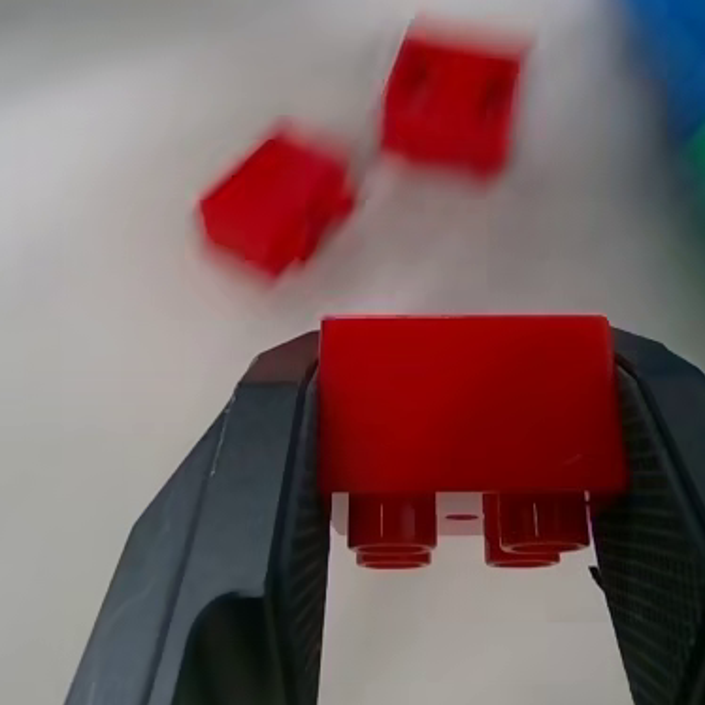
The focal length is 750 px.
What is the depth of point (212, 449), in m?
0.070
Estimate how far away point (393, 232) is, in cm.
18.8
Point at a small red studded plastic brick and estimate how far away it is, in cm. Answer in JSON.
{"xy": [289, 195], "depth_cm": 16.7}
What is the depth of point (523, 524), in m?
0.079
